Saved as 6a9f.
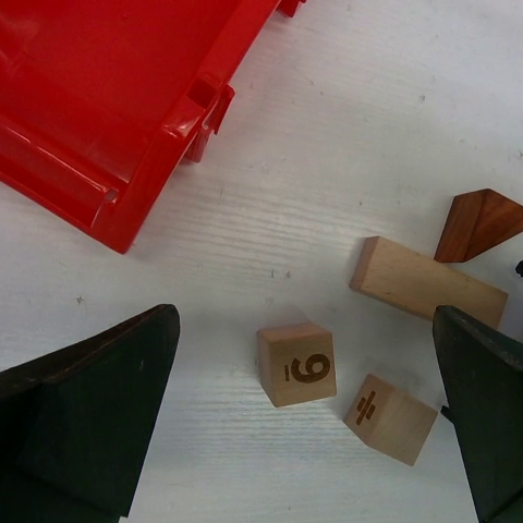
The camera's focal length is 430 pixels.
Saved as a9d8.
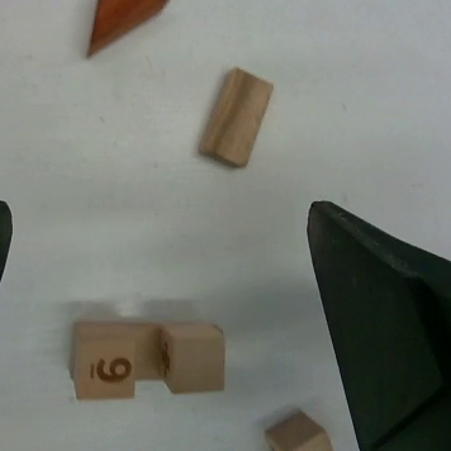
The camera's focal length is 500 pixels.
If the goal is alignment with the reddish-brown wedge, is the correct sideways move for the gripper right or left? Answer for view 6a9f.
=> right
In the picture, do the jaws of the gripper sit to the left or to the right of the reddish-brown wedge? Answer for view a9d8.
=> right
